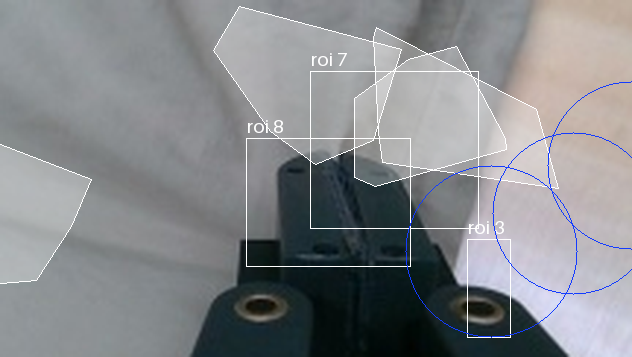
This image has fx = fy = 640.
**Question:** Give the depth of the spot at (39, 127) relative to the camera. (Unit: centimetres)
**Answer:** The spot at (39, 127) sits about 12.5 cm away.

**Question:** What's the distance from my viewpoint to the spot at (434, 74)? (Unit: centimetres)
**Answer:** 13.1 cm.

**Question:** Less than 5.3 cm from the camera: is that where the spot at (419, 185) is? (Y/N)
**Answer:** N

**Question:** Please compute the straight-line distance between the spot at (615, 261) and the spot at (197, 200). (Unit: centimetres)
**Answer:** It comes to 7.8 cm.

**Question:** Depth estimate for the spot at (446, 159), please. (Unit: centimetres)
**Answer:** Maybe 11.7 cm.

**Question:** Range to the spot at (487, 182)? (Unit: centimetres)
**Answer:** Somewhere near 12.5 cm.

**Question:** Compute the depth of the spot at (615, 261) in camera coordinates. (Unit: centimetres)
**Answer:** It's roughly 12.1 cm from the lens.

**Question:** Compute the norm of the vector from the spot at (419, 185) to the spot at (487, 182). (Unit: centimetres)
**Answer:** My estimate is 1.9 cm.

